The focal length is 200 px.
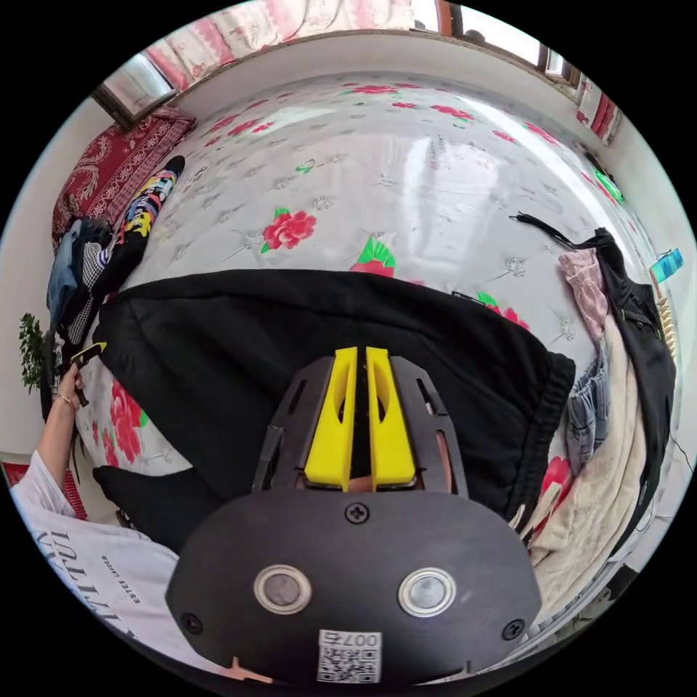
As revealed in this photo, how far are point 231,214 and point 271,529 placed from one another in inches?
17.16

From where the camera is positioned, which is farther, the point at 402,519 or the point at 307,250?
the point at 307,250

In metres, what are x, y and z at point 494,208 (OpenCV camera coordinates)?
(0.235, -0.235, 0.227)

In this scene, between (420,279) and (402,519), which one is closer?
(402,519)

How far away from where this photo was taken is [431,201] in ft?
0.784

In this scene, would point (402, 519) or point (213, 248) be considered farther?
point (213, 248)

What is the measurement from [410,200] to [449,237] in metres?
0.085

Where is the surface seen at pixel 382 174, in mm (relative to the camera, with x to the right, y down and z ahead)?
(54, -298, 258)

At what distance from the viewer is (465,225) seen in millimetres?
227

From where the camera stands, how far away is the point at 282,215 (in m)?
0.264

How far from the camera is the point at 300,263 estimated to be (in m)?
0.244

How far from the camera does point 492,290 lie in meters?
0.209

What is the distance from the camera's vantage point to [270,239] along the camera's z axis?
10.16 inches

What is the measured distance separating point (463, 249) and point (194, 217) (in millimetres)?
524

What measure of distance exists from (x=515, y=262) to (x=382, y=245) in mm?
193

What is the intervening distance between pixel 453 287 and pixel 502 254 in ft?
0.348

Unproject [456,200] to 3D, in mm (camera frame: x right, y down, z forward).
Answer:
(165, -236, 236)

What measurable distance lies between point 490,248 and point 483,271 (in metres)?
0.045

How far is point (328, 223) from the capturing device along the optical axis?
0.820 ft

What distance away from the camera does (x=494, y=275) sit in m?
0.211

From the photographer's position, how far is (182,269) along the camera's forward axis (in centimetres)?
28.1
